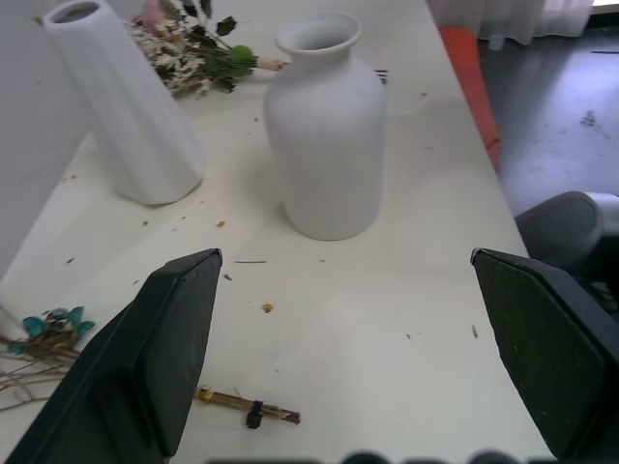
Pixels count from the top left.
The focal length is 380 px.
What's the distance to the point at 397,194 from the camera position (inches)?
Roughly 11.9 in
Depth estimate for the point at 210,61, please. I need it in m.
Roughly 0.405 m
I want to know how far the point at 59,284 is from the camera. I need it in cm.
Roughly 28.2 cm
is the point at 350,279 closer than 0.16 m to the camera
No
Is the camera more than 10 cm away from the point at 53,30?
Yes
